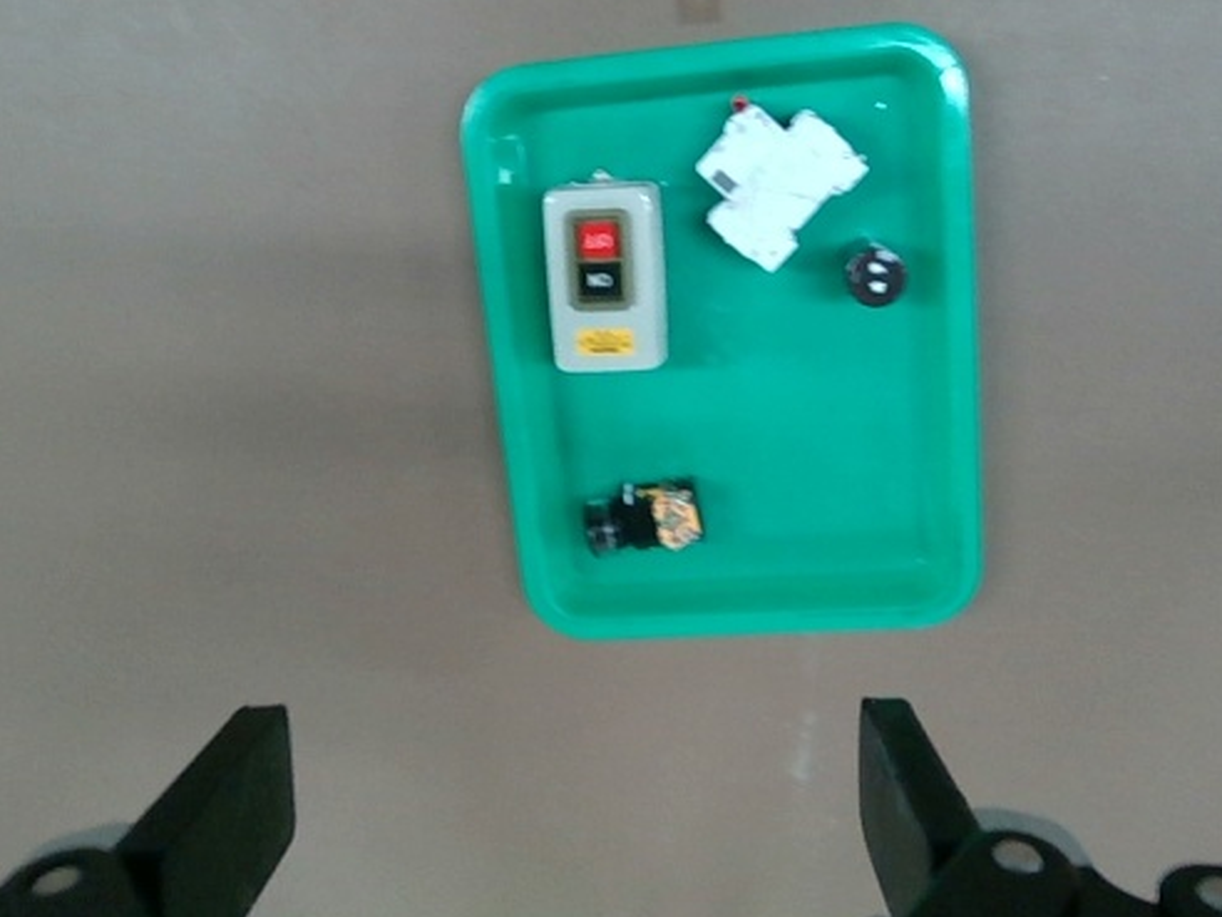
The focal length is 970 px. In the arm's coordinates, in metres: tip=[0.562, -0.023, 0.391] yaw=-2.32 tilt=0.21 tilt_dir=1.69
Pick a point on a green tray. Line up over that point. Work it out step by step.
Green tray: at (818, 413)
Where the gripper would land: (715, 294)
Error right in the image ≈ 0.058 m
Error up in the image ≈ -0.070 m
Image right, in the arm's axes = (cos(yaw), sin(yaw)) = (cos(-2.32), sin(-2.32)) = (-0.681, -0.732)
Image up, in the arm's axes = (-sin(yaw), cos(yaw)) = (0.732, -0.681)
Move = error right * image right + error up * image up = 0.058 * (-0.681, -0.732) + (-0.070) * (0.732, -0.681) = (-0.091, 0.005) m
Target = tip + move = (0.562, -0.023) + (-0.091, 0.005) = (0.471, -0.018) m
Length of the move = sqrt((-0.091)^2 + 0.005^2) = 0.091 m
Lined up to begin with (within 0.02 m)? 0.091 >= 0.02, so no
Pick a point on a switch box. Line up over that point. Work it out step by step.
Switch box: at (602, 222)
Where the gripper would land: (715, 294)
Error right in the image ≈ -0.055 m
Error up in the image ≈ 0.047 m
Image right, in the arm's axes = (cos(yaw), sin(yaw)) = (cos(-2.32), sin(-2.32)) = (-0.681, -0.732)
Image up, in the arm's axes = (-sin(yaw), cos(yaw)) = (0.732, -0.681)
Move = error right * image right + error up * image up = -0.055 * (-0.681, -0.732) + 0.047 * (0.732, -0.681) = (0.072, 0.008) m
Target = tip + move = (0.562, -0.023) + (0.072, 0.008) = (0.634, -0.015) m
Length of the move = sqrt(0.072^2 + 0.008^2) = 0.072 m
Lined up to begin with (within 0.02 m)? 0.072 >= 0.02, so no
